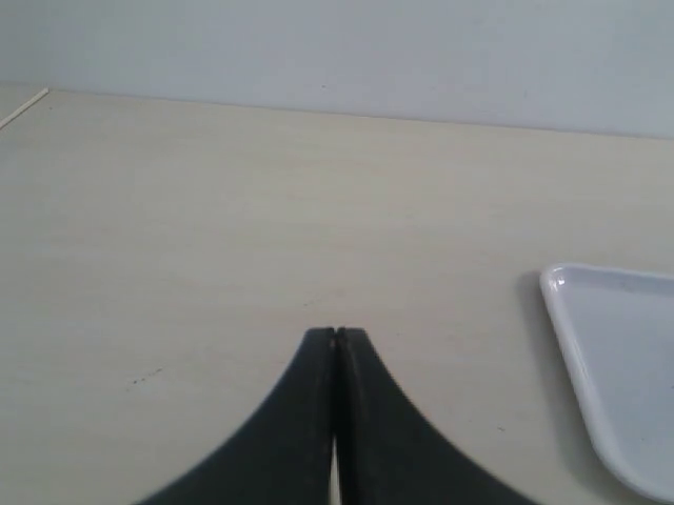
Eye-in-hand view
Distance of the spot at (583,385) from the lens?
32.3 centimeters.
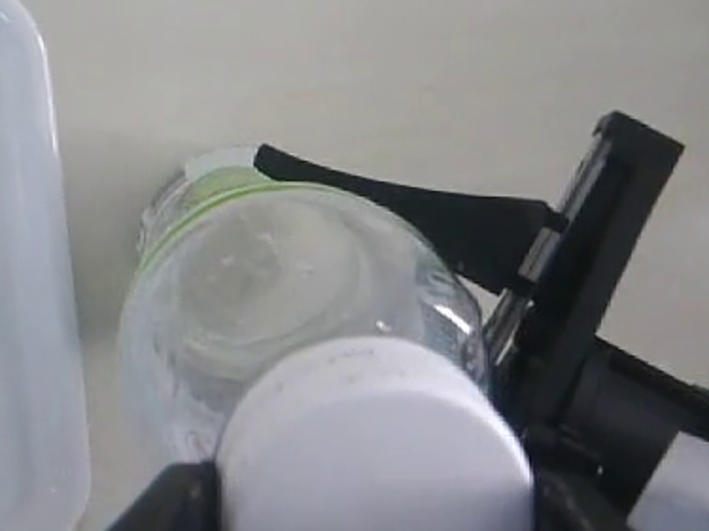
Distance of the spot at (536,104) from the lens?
38.5 centimeters.
